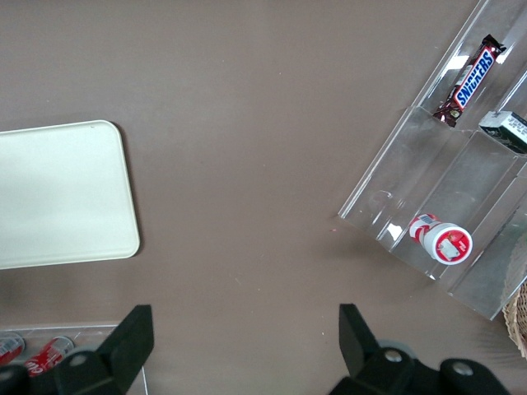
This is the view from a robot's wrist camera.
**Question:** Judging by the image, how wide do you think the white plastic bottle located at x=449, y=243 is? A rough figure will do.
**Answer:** Approximately 2 inches

